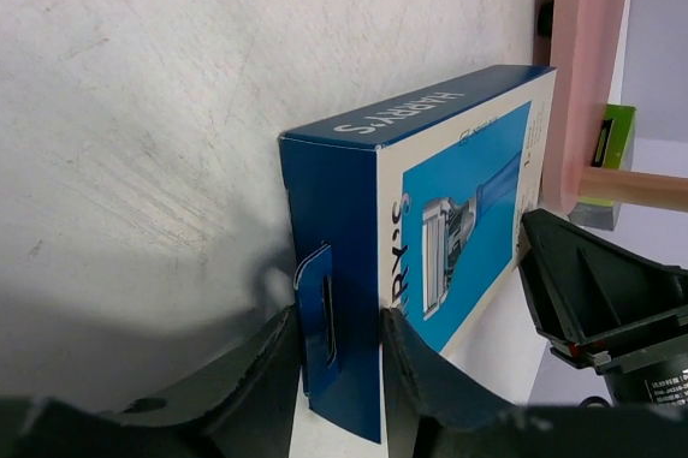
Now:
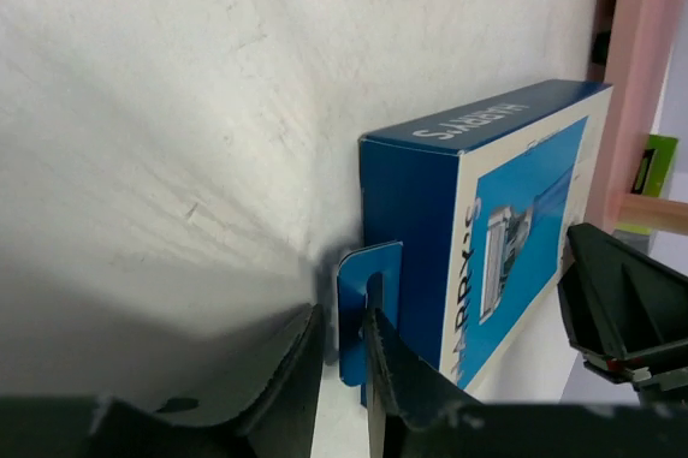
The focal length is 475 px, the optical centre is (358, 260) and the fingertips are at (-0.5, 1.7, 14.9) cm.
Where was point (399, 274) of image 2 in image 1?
[332, 277]
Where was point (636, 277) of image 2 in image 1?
[592, 260]
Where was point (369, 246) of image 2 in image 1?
[315, 251]
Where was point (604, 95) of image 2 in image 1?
[548, 78]
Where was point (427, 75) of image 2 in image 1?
[336, 65]
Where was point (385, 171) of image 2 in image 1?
[307, 170]
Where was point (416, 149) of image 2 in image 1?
[334, 146]
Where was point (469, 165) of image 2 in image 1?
[389, 159]
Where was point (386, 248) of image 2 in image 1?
[324, 251]
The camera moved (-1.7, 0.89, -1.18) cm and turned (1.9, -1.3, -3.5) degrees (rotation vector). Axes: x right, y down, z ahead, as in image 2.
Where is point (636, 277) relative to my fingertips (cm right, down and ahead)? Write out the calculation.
Same point in image 1: (592, 260)
Lens distortion: too large to triangulate
Depth by eye ≈ 27.0 cm
Right of the camera ≈ 16.0 cm
Down from the camera ≈ 1.0 cm
From the fingertips = (right, down, depth) - fingertips = (16.0, 1.0, 27.0) - (-0.5, 1.7, 14.9) = (16.5, -0.7, 12.1) cm
Would the fingertips close on that exact spot? no
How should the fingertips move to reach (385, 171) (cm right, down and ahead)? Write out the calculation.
Same point in image 1: (307, 170)
Lens distortion: small
Without the rotation = (307, 170) rotated by (-1.9, 1.3, 3.5) degrees = (323, 184)
Parallax in x = 323 - 385 = -62 px
Pixels from centre = 323 - 358 = -35 px
Depth = (focal length · move right - pixels from centre · move ahead) / parallax = (475 · (-1.7) - (-35) · (-1.18)) / (-62) = (-807.5 - 41.3) / (-62) = -848.8 / (-62) = 13.7 cm
Right of the camera = (x - centre x) · depth / focal length = (385 - 358) · 13.7 / 475 = 0.8 cm
Down from the camera = (y - centre y) · depth / focal length = (171 - 260) · 13.7 / 475 = -2.6 cm
From the fingertips = (right, down, depth) - fingertips = (0.8, -2.6, 13.7) - (-0.5, 1.7, 14.9) = (1.3, -4.3, -1.2) cm
Would the fingertips close on that exact spot? no
